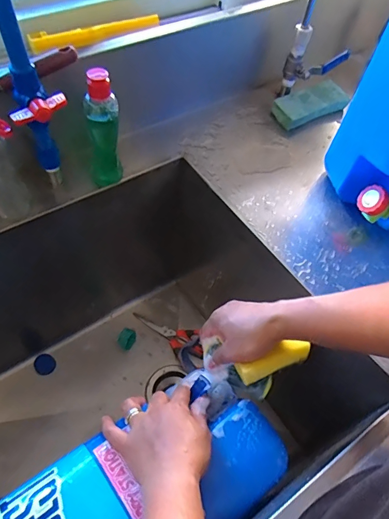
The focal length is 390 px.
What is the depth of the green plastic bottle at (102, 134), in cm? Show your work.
Opposite edges: (96, 67), (111, 185)
Actual size ≈ 16.1 cm
Apparent size = √((111 − 96)² + (185 − 67)²) = 119 px
Distance from the camera = focal length × actual size / apparent size = 390 × 16.1 / 119 = 52.8 cm
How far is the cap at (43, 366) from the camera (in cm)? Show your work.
Opposite edges: (33, 364), (56, 364)
Actual size ≈ 4.7 cm
Apparent size = 56 − 33 = 23 px
Distance from the camera = focal length × actual size / apparent size = 390 × 4.7 / 23 = 79.7 cm
